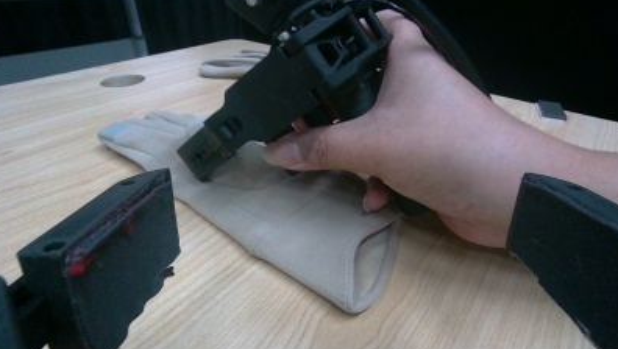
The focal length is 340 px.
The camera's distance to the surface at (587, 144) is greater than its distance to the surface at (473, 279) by 4.6 in.
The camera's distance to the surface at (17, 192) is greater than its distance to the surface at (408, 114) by 2.8 in.
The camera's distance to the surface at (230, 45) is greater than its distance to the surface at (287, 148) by 15.6 in.
